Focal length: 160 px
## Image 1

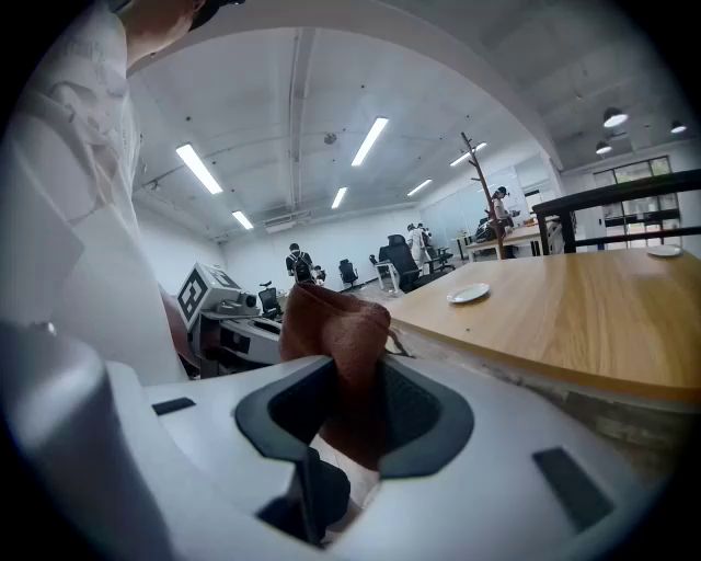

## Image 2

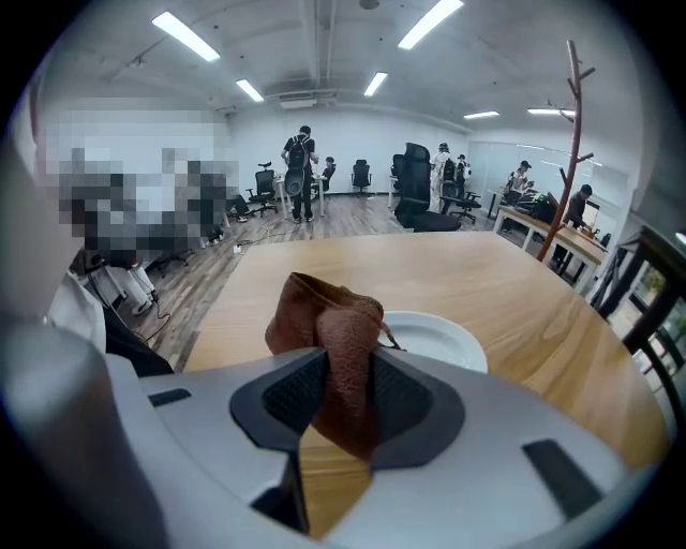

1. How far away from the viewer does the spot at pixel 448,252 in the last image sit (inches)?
about 13.2 inches
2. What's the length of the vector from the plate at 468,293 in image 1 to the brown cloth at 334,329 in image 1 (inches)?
about 23.6 inches
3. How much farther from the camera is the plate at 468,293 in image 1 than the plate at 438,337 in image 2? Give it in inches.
14.4 inches
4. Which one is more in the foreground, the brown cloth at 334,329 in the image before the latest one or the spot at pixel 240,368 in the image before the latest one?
the brown cloth at 334,329 in the image before the latest one
